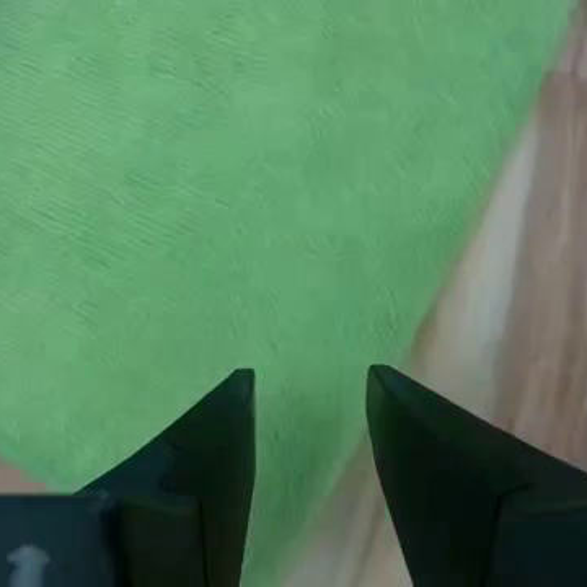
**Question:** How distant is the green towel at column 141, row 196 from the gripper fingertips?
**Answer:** about 82 mm

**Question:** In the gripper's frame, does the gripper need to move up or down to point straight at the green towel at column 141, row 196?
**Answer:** up

